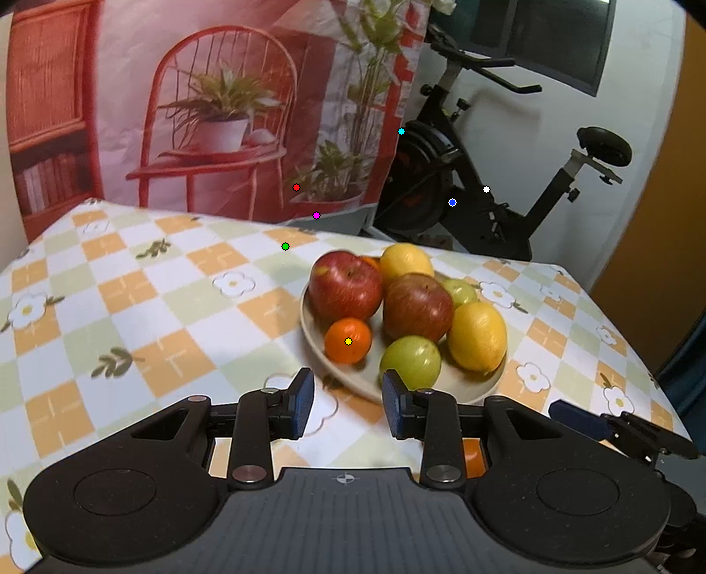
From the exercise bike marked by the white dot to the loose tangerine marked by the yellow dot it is 0.909 m.
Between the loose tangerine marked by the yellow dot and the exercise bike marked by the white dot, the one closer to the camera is the loose tangerine.
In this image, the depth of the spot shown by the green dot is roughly 0.399 m.
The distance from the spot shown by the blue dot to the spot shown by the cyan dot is 0.358 m.
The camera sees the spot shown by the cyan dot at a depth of 1.220 m.
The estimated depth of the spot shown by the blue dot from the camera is 1.236 m.
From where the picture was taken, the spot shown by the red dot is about 0.996 m away.
